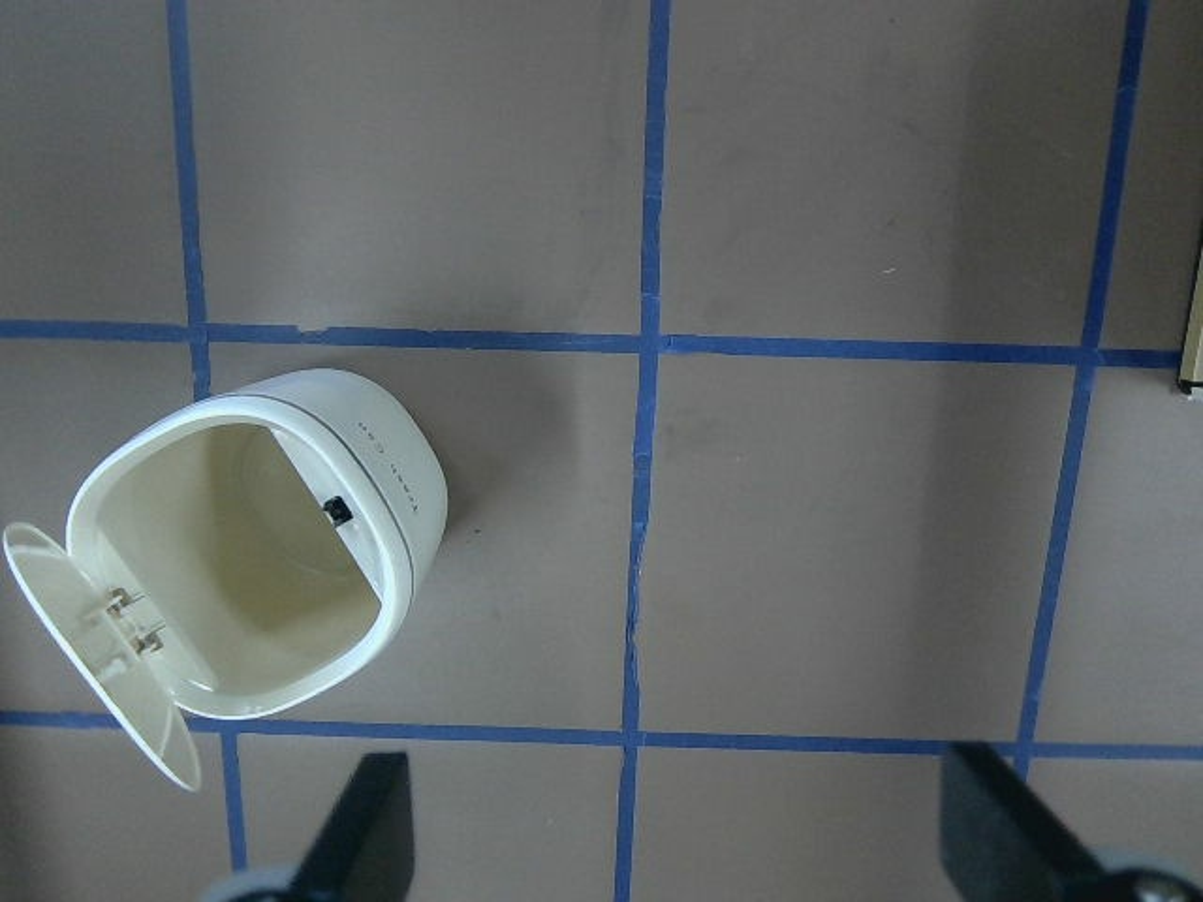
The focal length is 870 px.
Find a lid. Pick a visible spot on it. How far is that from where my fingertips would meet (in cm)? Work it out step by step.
Where the fingertips would meet: pixel (671, 771), depth ~ 16.0 cm
Lid: pixel (81, 615), depth ~ 34.2 cm
Forward = object depth - fingertip depth = 34.2 - 16.0 = 18.2 cm
Right of the fingertips ~ -22.1 cm
Down from the fingertips ~ 0.7 cm
Distance = sqrt(forward**2 + right**2 + down**2) = sqrt(18.2**2 + (-22.1)**2 + 0.7**2) = 28.6 cm
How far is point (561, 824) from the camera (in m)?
0.536
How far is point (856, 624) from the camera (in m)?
0.502
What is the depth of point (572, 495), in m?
0.485
